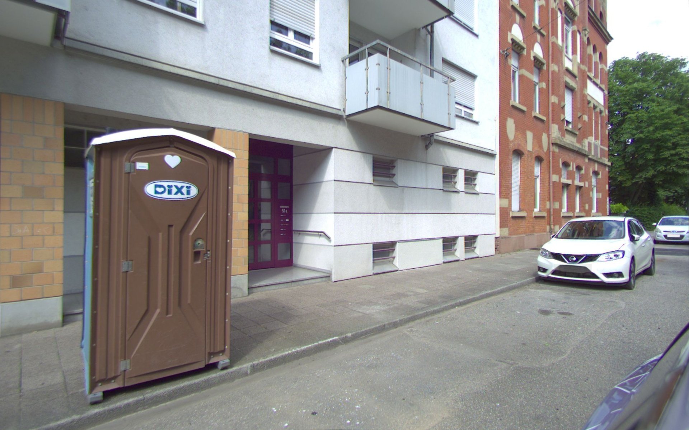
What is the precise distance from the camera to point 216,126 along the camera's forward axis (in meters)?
5.97

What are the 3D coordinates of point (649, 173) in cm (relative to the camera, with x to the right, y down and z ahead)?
(2871, -336, 3304)

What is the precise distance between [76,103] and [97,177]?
273 cm

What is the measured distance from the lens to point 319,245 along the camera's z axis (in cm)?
804

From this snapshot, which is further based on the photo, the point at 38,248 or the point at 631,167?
the point at 631,167

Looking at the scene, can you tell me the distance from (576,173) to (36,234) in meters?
21.0

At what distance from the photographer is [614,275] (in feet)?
23.7

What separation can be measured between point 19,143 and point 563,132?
765 inches

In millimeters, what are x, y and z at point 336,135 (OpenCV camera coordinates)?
(-71, -1581, 7724)

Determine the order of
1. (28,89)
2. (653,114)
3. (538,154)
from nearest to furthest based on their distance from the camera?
(28,89) → (538,154) → (653,114)

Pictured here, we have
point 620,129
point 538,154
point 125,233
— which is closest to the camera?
point 125,233

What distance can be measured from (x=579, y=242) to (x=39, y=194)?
9.72 meters

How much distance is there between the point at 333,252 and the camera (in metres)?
7.68

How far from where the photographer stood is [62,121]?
15.9ft

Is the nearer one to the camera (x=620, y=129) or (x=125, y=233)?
(x=125, y=233)

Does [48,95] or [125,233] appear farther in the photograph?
[48,95]

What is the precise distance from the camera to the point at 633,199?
38.3m

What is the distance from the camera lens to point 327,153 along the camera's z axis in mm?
7860

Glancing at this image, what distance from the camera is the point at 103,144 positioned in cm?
284

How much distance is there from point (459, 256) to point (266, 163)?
21.0 ft

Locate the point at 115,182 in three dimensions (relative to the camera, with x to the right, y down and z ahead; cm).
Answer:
(-184, -22, 291)

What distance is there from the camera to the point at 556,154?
16.2m

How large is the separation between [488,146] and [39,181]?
12.0 m
